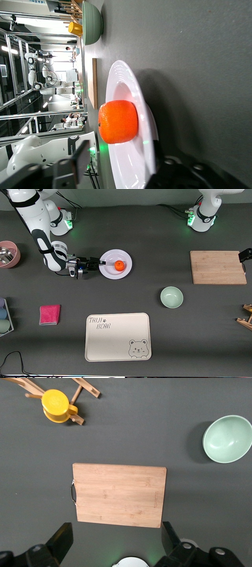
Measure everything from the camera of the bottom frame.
gripper tip distance to the cutting board located at (118, 494) = 39.8 cm
